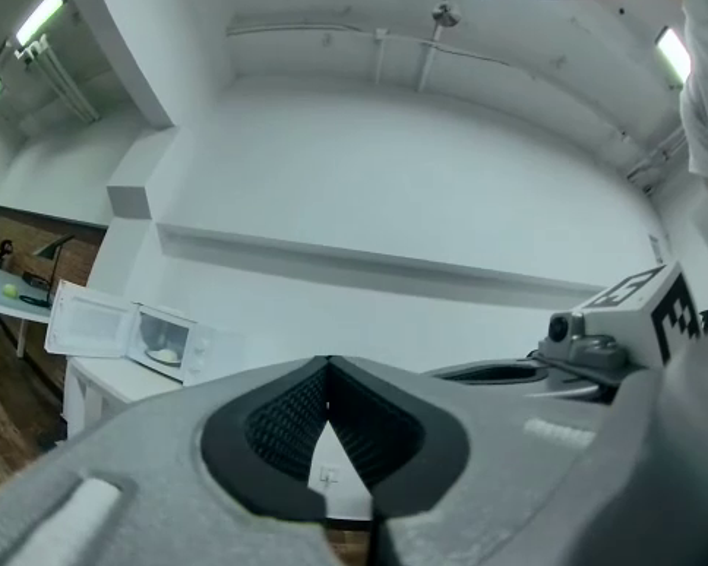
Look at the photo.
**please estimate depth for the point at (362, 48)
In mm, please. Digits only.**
1188

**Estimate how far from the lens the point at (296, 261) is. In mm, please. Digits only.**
1188

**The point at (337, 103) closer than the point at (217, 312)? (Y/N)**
N

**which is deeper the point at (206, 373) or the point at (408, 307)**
point at (408, 307)

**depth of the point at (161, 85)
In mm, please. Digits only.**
701

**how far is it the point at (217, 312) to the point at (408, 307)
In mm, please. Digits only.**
1041

